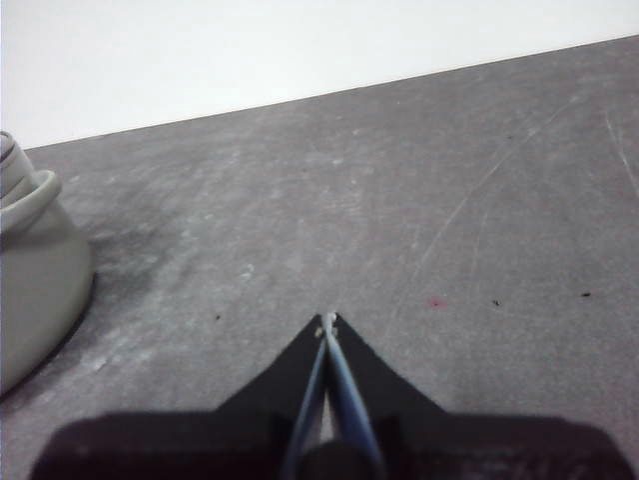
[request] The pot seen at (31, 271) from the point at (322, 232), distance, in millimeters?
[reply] 219 millimeters
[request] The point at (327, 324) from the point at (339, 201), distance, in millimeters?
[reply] 326 millimeters
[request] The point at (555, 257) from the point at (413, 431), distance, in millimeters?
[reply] 293 millimeters
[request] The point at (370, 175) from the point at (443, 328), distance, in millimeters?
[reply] 230 millimeters
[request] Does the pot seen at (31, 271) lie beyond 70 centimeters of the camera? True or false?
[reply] false
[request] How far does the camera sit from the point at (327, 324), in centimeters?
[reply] 12.2 centimeters
